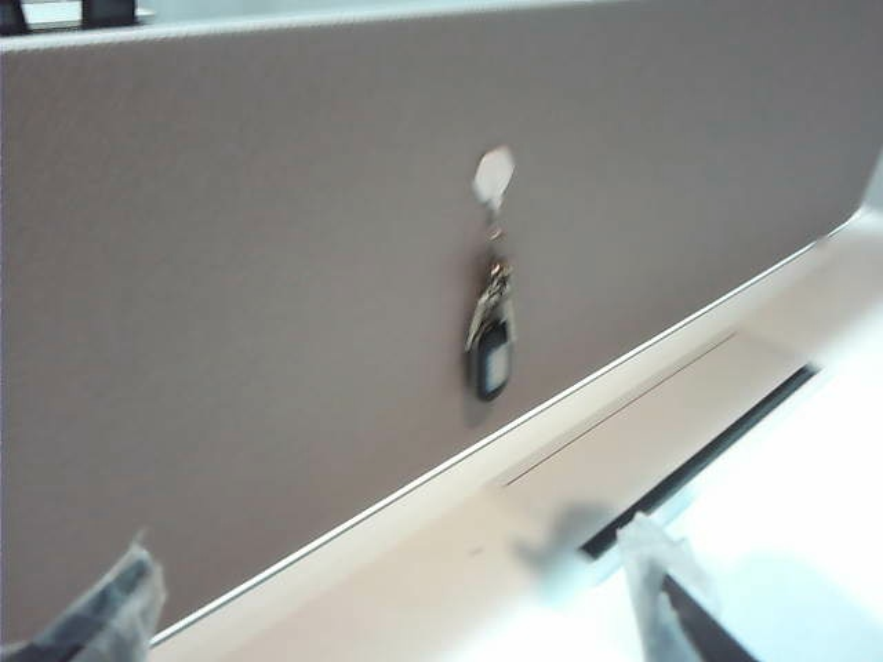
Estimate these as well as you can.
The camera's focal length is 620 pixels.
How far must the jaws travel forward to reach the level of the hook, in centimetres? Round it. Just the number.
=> 32
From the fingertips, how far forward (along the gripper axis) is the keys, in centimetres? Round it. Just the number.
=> 33
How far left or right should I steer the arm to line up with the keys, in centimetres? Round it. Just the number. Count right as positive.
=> 3
